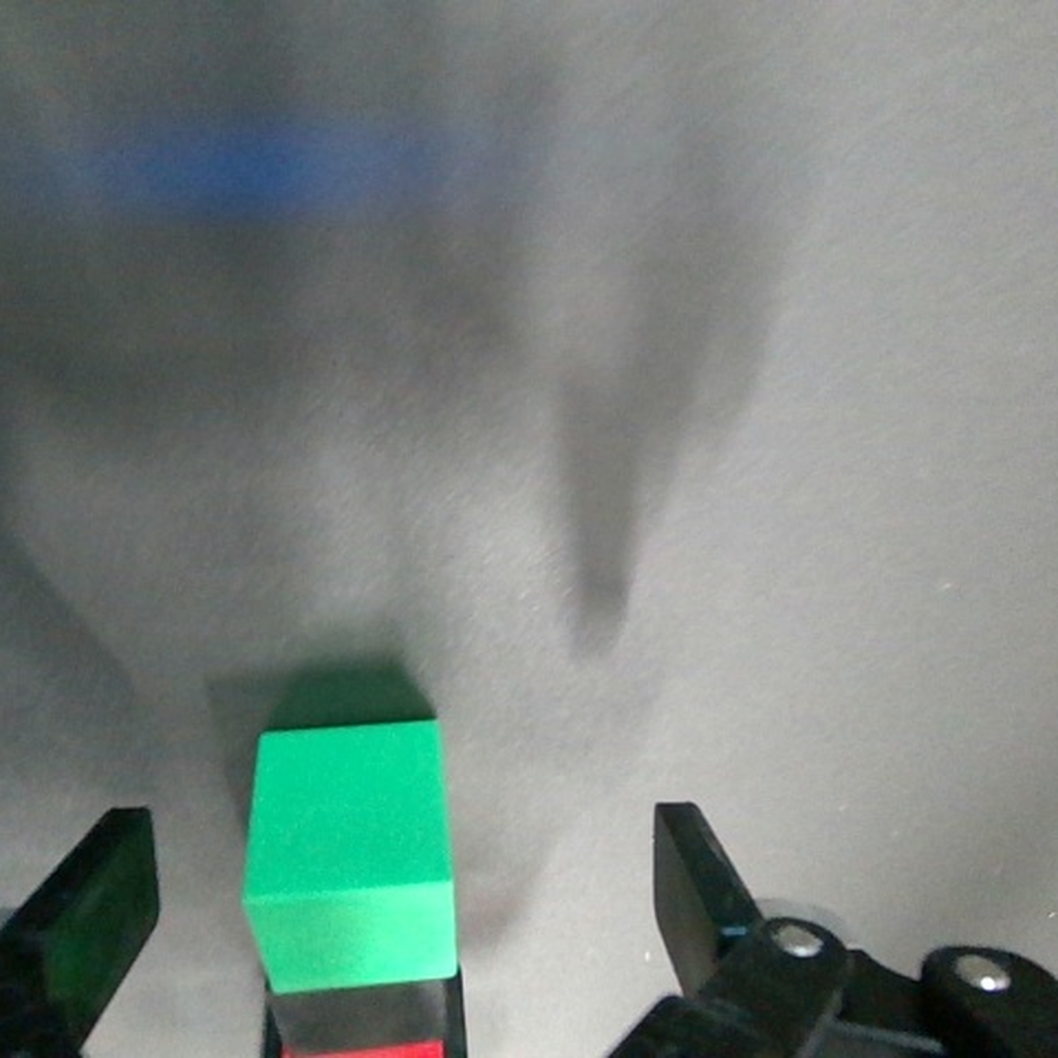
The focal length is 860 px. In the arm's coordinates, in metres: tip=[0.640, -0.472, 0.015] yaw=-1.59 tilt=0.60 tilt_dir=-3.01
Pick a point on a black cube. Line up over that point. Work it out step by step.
Black cube: at (369, 1012)
Where the gripper would land: (407, 861)
Error right in the picture ≈ -0.010 m
Error up in the picture ≈ -0.030 m
Picture right, in the arm's axes = (cos(yaw), sin(yaw)) = (cos(-1.59), sin(-1.59)) = (-0.019, -1.000)
Picture up, in the arm's axes = (-sin(yaw), cos(yaw)) = (1.000, -0.019)
Move = error right × picture right + error up × picture up = -0.010 × (-0.019, -1.000) + (-0.030) × (1.000, -0.019) = (-0.030, 0.011) m
Target = tip + move = (0.640, -0.472) + (-0.030, 0.011) = (0.610, -0.461) m
Distance to move = √((-0.030)² + 0.011²) = 0.032 m
Lined up before moving (within 0.02 m)? 0.032 ≥ 0.02, so no
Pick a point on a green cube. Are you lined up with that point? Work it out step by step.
Green cube: at (349, 847)
Where the gripper would land: (407, 861)
Error right in the picture ≈ -0.009 m
Error up in the picture ≈ 0.023 m
Picture right, in the arm's axes = (cos(yaw), sin(yaw)) = (cos(-1.59), sin(-1.59)) = (-0.019, -1.000)
Picture up, in the arm's axes = (-sin(yaw), cos(yaw)) = (1.000, -0.019)
Move = error right × picture right + error up × picture up = -0.009 × (-0.019, -1.000) + 0.023 × (1.000, -0.019) = (0.023, 0.009) m
Target = tip + move = (0.640, -0.472) + (0.023, 0.009) = (0.663, -0.463) m
Distance to move = √(0.023² + 0.009²) = 0.025 m
Lined up (within 0.02 m)? 0.025 ≥ 0.02, so no
